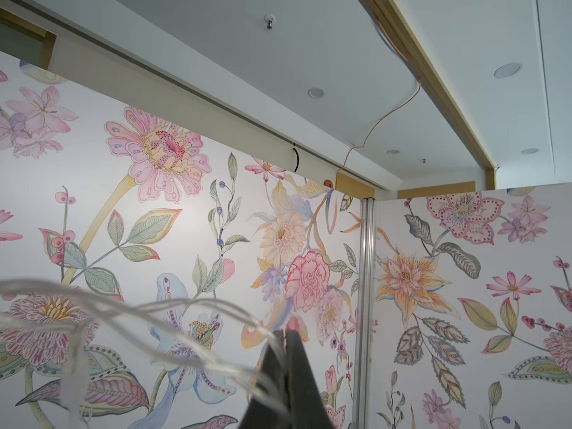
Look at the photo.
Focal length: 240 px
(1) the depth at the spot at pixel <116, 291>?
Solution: roughly 36.5 centimetres
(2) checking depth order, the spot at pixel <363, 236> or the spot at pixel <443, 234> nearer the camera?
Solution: the spot at pixel <443, 234>
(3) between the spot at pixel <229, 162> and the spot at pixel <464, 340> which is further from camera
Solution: the spot at pixel <464, 340>
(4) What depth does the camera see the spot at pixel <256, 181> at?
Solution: roughly 54.1 centimetres
